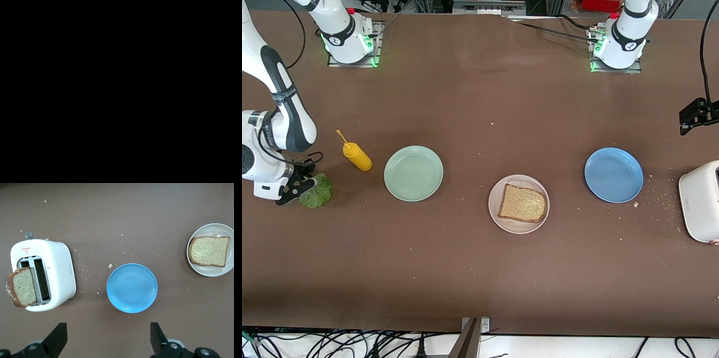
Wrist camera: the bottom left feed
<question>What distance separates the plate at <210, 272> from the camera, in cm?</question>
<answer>Roughly 54.5 cm.</answer>
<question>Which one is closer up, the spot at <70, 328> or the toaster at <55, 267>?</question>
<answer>The nearer one is the toaster at <55, 267>.</answer>
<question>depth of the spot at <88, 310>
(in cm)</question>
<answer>About 59.3 cm.</answer>
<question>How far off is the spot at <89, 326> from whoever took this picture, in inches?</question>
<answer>I'd estimate 23.6 in.</answer>
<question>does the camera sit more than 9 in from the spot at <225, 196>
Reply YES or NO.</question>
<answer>YES.</answer>
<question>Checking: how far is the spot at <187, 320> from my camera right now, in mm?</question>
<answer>580 mm.</answer>
